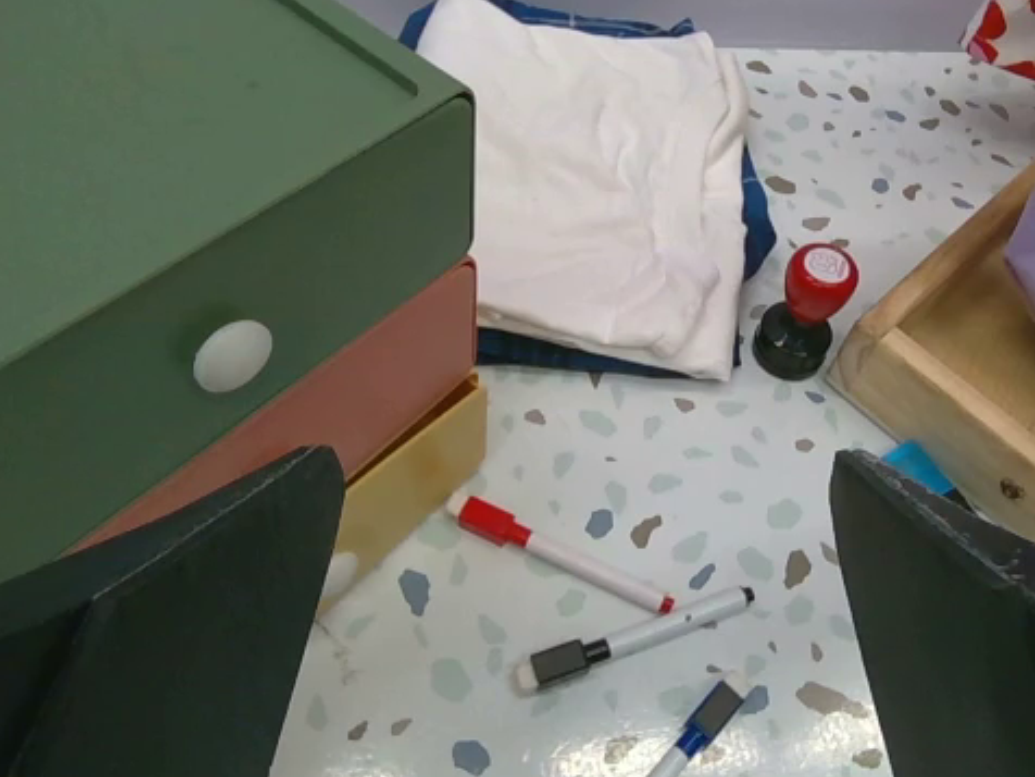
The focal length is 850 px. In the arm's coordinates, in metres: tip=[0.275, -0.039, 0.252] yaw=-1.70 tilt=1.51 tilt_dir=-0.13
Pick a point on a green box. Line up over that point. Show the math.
Green box: at (175, 146)
Where the gripper would land: (543, 765)
Offset right in the picture ≈ -0.108 m
Offset up in the picture ≈ 0.098 m
Picture right, in the arm's axes = (cos(yaw), sin(yaw)) = (cos(-1.70), sin(-1.70)) = (-0.129, -0.992)
Picture up, in the arm's axes = (-sin(yaw), cos(yaw)) = (0.992, -0.129)
Move = offset right × picture right + offset up × picture up = -0.108 × (-0.129, -0.992) + 0.098 × (0.992, -0.129) = (0.111, 0.094) m
Target = tip + move = (0.275, -0.039) + (0.111, 0.094) = (0.386, 0.055) m
Length of the move = √(0.111² + 0.094²) = 0.145 m
Lined up already (within 0.02 m)? 0.145 ≥ 0.02, so no
